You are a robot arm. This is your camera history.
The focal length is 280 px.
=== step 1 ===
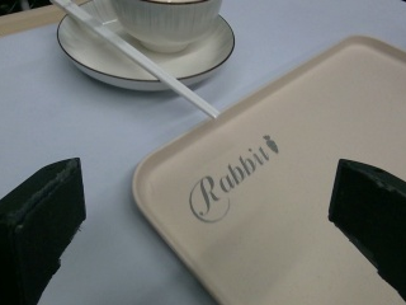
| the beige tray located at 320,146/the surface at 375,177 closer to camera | The surface at 375,177 |
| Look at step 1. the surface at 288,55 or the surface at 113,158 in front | The surface at 113,158 |
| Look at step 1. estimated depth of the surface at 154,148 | 23 centimeters |
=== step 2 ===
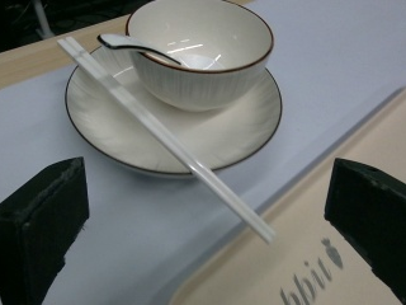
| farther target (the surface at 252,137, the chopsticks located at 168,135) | The surface at 252,137 |
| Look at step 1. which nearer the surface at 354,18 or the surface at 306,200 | The surface at 306,200 |
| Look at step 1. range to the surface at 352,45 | 37 centimeters |
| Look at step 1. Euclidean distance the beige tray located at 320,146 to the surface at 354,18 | 31 centimeters |
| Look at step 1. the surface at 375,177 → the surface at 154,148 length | 17 centimeters |
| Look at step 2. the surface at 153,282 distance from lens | 17 centimeters |
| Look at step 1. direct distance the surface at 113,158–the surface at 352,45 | 34 centimeters |
